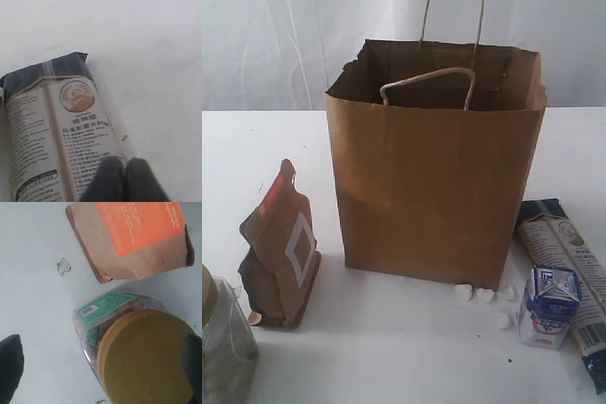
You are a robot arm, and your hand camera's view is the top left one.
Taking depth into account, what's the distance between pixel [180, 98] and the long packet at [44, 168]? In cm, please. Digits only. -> 13.9
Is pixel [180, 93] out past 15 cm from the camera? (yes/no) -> Yes
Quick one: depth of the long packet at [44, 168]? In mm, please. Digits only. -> 310
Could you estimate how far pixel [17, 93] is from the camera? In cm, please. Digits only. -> 39.7
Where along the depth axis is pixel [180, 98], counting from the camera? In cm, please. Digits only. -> 36.9
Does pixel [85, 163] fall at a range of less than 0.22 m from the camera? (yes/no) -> No
